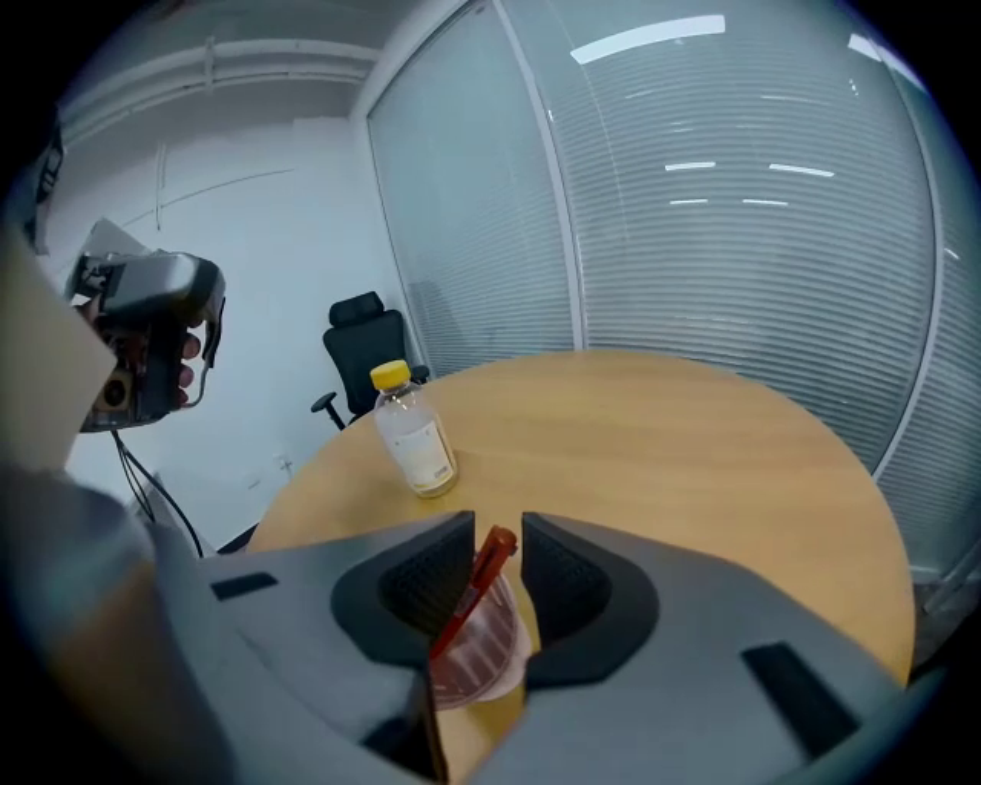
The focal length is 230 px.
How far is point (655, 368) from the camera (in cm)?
50.5
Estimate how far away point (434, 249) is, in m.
1.041
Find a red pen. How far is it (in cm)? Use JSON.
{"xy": [488, 566], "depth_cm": 9.4}
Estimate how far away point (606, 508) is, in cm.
22.7
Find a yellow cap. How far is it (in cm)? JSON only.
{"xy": [391, 374], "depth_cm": 22.5}
